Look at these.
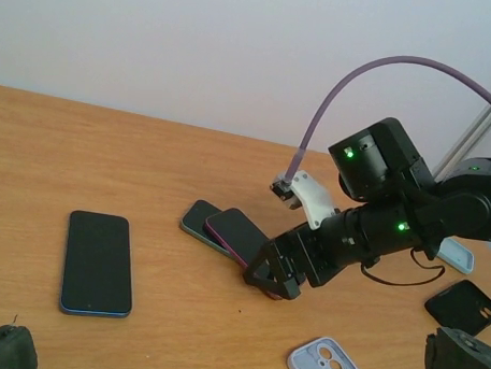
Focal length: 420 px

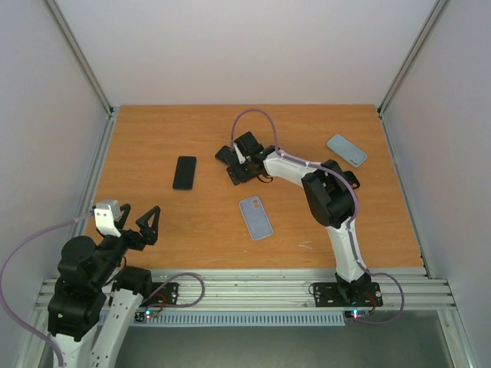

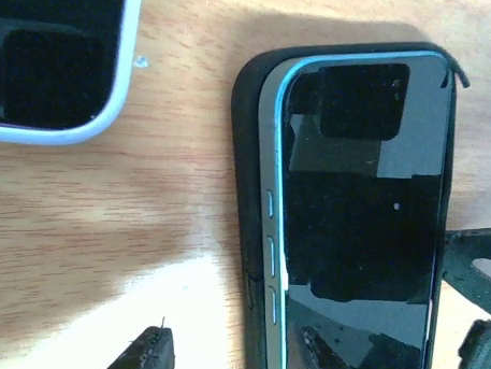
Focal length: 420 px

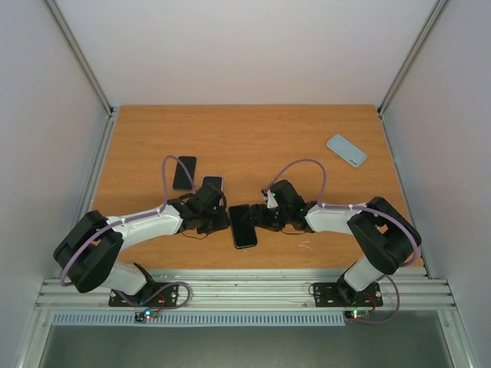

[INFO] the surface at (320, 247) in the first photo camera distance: 45.4 cm
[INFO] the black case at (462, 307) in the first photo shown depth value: 66.3 cm
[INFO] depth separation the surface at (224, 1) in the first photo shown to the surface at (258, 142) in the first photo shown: 17.9 cm
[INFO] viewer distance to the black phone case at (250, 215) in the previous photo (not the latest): 11.1 cm
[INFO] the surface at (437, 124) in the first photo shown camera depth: 96.0 cm
